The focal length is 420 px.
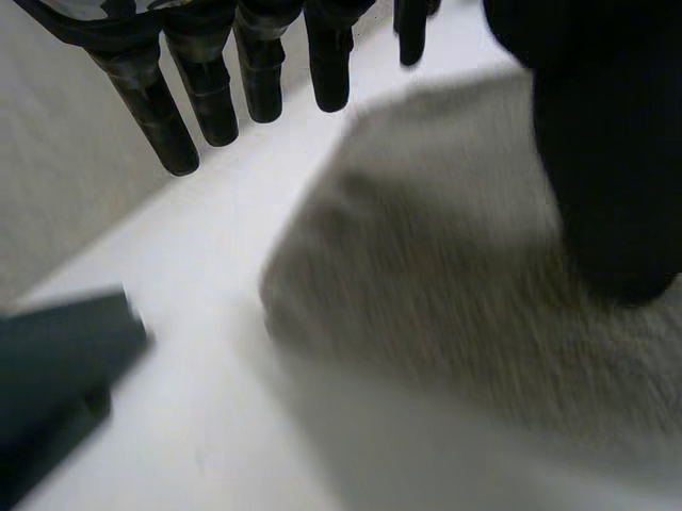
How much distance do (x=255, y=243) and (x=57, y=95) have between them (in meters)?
0.406

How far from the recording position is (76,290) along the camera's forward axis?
1.649ft

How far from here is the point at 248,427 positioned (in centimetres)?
20.3

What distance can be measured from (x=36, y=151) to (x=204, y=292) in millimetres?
396

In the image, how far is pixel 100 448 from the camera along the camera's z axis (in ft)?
0.795

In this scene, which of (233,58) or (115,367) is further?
(233,58)

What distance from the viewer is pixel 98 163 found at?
0.584 m

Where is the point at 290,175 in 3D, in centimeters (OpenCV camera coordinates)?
(-5.4, -8.8, 43.6)

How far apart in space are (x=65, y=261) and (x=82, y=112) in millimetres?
209

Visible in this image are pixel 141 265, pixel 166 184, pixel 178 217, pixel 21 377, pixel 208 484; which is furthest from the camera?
pixel 166 184

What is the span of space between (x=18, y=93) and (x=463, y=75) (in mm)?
536

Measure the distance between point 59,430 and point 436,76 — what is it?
455 millimetres

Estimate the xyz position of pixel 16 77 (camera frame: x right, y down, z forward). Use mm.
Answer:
(-403, -226, 514)

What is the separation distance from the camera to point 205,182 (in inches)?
23.41

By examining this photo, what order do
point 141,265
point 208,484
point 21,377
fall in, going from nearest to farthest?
point 208,484, point 21,377, point 141,265

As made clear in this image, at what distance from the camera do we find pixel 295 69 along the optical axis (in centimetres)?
71.1

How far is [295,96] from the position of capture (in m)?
0.718

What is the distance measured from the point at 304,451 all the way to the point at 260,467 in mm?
21

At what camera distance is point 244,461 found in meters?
0.189

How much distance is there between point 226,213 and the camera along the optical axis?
44.3 centimetres

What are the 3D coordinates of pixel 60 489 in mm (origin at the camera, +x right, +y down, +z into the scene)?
(-158, 129, 232)

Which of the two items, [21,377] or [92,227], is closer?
[21,377]

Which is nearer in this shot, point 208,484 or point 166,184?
point 208,484
